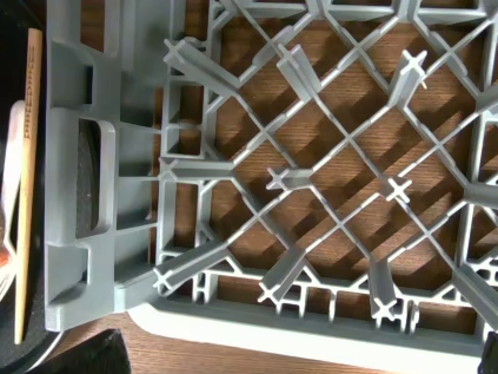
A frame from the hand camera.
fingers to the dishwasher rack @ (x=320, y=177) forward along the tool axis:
17.5 centimeters
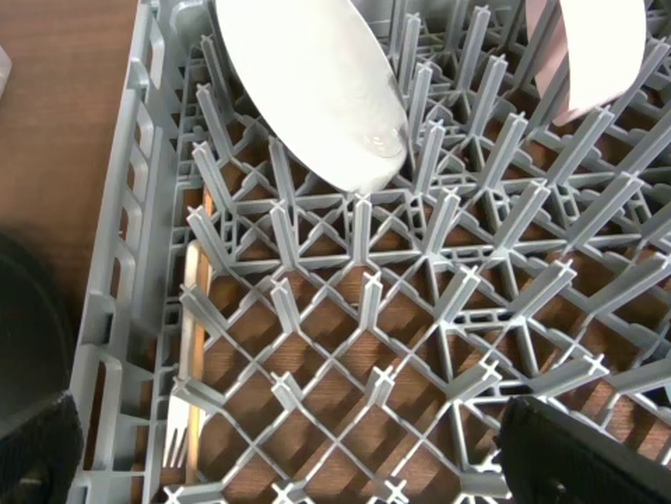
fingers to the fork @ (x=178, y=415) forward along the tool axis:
16.3 centimeters
